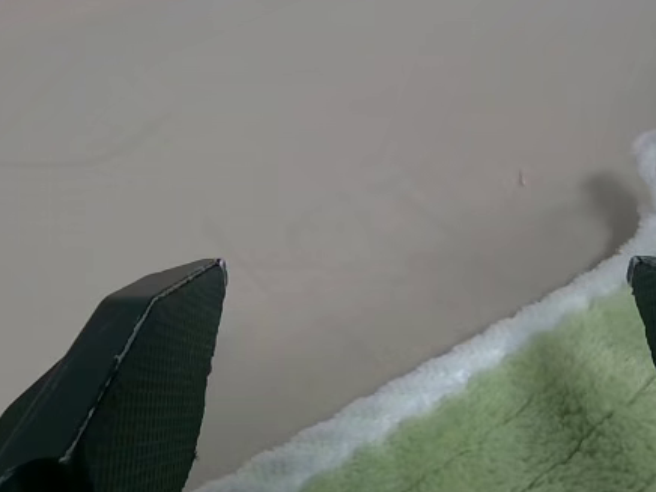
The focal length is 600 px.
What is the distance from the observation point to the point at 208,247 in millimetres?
190

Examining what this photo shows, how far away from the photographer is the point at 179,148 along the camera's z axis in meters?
0.239

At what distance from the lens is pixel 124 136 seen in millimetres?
253

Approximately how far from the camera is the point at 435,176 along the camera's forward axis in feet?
0.654

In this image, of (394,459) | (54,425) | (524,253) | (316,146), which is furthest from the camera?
(316,146)

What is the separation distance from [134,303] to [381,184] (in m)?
0.133

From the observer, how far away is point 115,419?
2.60 inches

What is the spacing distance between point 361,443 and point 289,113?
0.160 m

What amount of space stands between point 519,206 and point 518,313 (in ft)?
0.151

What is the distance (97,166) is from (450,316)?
0.157 metres

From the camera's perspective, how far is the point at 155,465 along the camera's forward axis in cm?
7.5

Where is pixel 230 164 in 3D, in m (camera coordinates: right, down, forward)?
(-0.035, -0.030, 0.224)

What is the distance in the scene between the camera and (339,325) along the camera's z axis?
0.156 metres

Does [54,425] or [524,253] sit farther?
[524,253]

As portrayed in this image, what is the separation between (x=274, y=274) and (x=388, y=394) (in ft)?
0.203

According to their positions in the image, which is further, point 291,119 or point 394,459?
point 291,119

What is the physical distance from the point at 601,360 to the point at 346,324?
0.205 feet

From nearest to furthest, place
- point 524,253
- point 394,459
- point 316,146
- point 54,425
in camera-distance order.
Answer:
point 54,425
point 394,459
point 524,253
point 316,146

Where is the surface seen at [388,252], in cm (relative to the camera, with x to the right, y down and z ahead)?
(1.8, 0.2, 17.5)

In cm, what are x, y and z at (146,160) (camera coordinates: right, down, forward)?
(-7.0, -3.3, 23.5)

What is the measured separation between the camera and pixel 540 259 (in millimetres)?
161

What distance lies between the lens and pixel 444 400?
0.402ft

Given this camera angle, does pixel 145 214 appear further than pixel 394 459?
Yes
